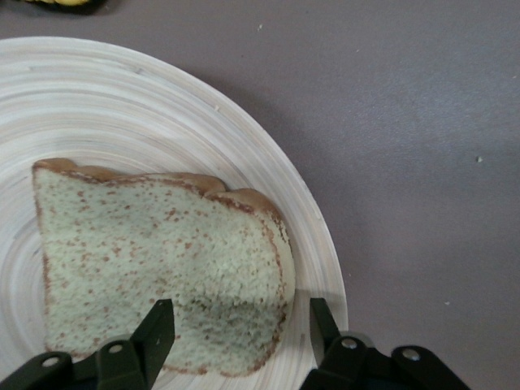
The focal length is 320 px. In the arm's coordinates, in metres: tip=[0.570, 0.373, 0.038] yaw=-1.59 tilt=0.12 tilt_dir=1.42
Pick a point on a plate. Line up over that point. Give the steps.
Plate: at (89, 101)
Going straight down, the gripper lands at: (241, 310)
Error right in the picture ~ -0.074 m
Error up in the picture ~ 0.108 m
Picture right, in the arm's axes = (cos(yaw), sin(yaw)) = (cos(-1.59), sin(-1.59)) = (-0.019, -1.000)
Picture up, in the arm's axes = (-sin(yaw), cos(yaw)) = (1.000, -0.019)
Move = error right * picture right + error up * picture up = -0.074 * (-0.019, -1.000) + 0.108 * (1.000, -0.019) = (0.109, 0.072) m
Goal = tip + move = (0.570, 0.373) + (0.109, 0.072) = (0.679, 0.445) m
Distance to move = sqrt(0.109**2 + 0.072**2) = 0.131 m
Lined up to begin with (within 0.02 m)? 0.131 >= 0.02, so no
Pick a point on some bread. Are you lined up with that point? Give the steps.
Bread: at (132, 241)
Going straight down, the gripper lands at: (241, 310)
Error right in the picture ~ -0.055 m
Error up in the picture ~ 0.037 m
Picture right, in the arm's axes = (cos(yaw), sin(yaw)) = (cos(-1.59), sin(-1.59)) = (-0.019, -1.000)
Picture up, in the arm's axes = (-sin(yaw), cos(yaw)) = (1.000, -0.019)
Move = error right * picture right + error up * picture up = -0.055 * (-0.019, -1.000) + 0.037 * (1.000, -0.019) = (0.038, 0.054) m
Goal = tip + move = (0.570, 0.373) + (0.038, 0.054) = (0.608, 0.427) m
Distance to move = sqrt(0.038**2 + 0.054**2) = 0.066 m
Lined up (within 0.02 m)? 0.066 >= 0.02, so no
